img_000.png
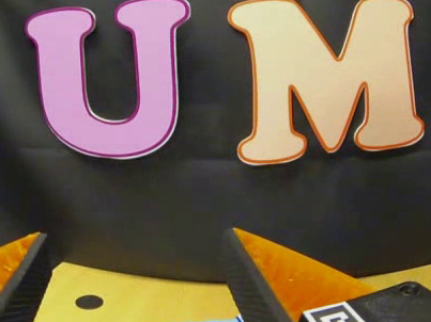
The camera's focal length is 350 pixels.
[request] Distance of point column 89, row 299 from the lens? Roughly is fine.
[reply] 58 cm
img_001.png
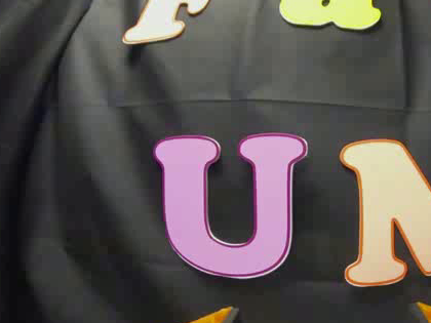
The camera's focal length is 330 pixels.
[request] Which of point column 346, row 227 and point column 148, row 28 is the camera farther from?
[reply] point column 148, row 28
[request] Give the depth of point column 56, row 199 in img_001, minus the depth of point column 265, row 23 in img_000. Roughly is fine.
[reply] 24 cm
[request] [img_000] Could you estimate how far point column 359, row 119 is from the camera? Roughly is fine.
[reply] 52 cm
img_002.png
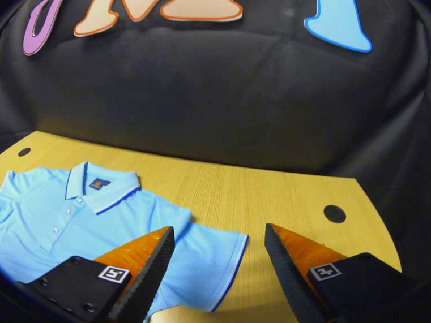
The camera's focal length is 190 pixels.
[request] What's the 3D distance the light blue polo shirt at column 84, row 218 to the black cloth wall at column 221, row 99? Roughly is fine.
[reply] 35 cm
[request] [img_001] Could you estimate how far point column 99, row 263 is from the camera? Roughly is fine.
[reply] 67 cm
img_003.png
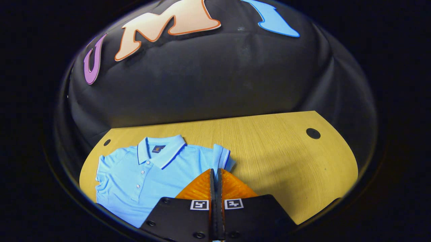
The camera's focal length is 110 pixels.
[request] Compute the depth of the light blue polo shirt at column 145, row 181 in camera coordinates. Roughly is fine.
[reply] 18 cm
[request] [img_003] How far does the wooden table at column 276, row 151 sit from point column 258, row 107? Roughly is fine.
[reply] 19 cm
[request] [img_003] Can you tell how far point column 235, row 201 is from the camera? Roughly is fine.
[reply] 6 cm
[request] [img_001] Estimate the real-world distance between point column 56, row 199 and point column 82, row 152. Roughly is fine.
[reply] 15 cm
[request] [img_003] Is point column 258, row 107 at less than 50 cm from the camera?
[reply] yes
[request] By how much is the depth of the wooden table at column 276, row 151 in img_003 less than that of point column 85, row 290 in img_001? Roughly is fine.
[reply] 45 cm
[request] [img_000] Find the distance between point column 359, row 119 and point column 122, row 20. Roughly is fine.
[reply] 42 cm
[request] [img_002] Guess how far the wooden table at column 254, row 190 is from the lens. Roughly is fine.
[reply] 36 cm
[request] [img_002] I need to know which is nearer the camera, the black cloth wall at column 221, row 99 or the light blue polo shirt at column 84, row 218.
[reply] the light blue polo shirt
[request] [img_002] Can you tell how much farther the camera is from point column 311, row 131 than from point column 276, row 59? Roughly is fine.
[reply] 9 cm
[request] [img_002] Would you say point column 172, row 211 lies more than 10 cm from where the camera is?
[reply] yes
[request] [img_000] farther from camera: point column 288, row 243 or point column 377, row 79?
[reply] point column 288, row 243
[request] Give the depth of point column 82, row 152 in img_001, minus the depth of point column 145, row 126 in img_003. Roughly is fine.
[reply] 30 cm
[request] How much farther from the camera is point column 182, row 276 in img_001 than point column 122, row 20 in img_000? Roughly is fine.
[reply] 13 cm
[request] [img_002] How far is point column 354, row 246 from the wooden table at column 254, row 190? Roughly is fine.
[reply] 25 cm
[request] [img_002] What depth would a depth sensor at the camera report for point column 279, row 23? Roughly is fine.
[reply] 22 cm
